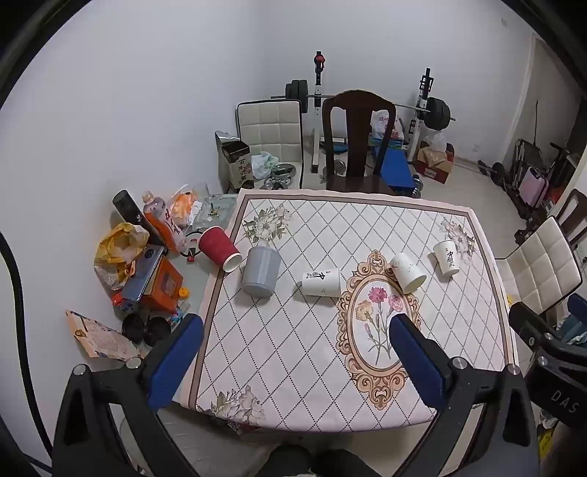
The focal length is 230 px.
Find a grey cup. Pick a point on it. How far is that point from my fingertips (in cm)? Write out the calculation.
Where the fingertips would meet: at (294, 307), depth ≈ 13.1 cm
Grey cup: at (263, 260), depth ≈ 51.5 cm
Ahead = object depth − fingertip depth = 51.5 − 13.1 = 38.4 cm
Right of the fingertips ≈ -7.0 cm
Down from the fingertips ≈ -0.8 cm
Straight-line distance = √(ahead² + right² + down²) = √(38.4² + (-7.0)² + (-0.8)²) = 39.0 cm
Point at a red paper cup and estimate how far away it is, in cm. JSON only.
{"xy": [217, 246], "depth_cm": 55.3}
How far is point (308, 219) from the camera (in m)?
0.678
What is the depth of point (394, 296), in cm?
51.9
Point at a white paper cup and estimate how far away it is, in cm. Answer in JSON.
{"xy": [408, 274], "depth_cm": 48.5}
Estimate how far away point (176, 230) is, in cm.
58.2
